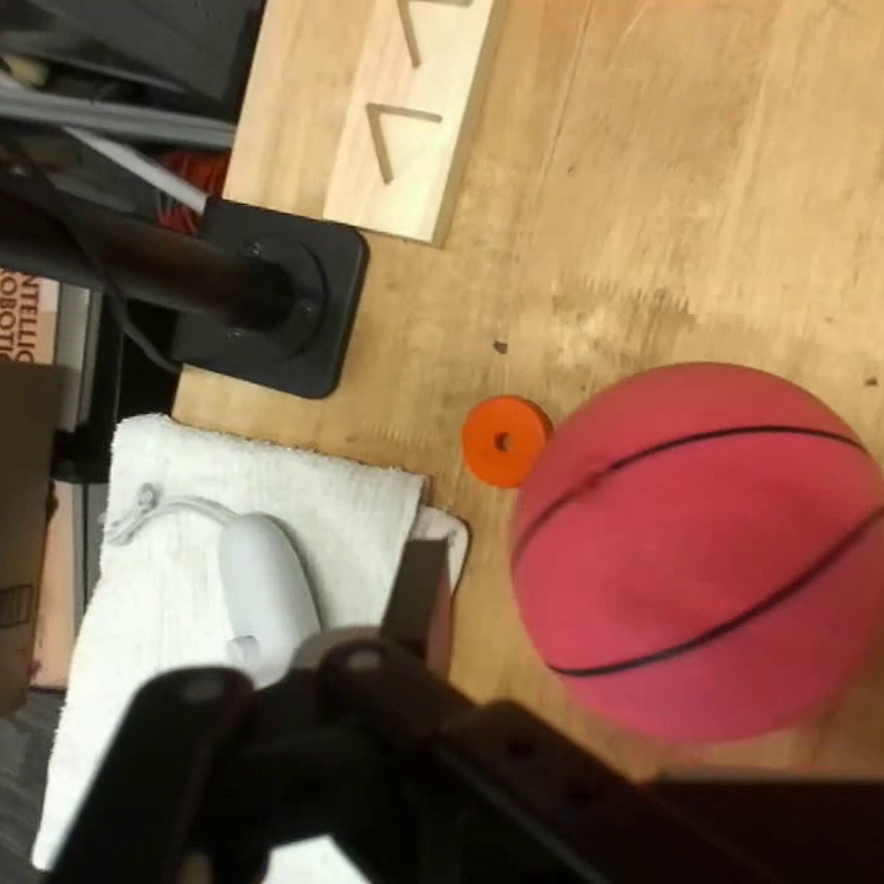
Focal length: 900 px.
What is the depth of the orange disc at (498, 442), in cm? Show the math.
True size ≈ 3.8 cm
Opposite edges: (477, 480), (523, 398)
Apparent size = √((523 - 477)² + (480 - 398)²) = 94 px
Depth = focal length · true size / apparent size = 900 · 3.8 / 94 = 36.4 cm
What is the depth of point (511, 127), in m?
0.375
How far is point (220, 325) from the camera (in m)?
0.397
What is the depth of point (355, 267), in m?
0.385
